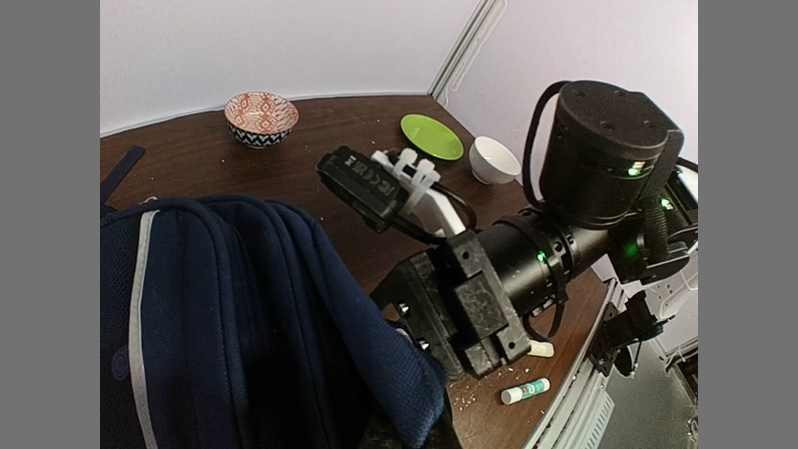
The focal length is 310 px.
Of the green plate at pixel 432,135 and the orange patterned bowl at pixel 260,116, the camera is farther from the green plate.
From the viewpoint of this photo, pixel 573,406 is 39.9 cm away.
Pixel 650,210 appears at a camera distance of 15.1 cm.
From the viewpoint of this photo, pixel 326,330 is 10.2 cm away.
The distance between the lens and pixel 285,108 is 46.3 cm.
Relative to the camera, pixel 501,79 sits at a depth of 74.8 cm.
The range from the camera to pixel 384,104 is 70.0 cm.
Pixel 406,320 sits 15.4 cm from the camera.
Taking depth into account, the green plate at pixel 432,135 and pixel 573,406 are 60.7 cm apart.
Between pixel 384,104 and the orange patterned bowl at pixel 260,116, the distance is 32.3 cm.
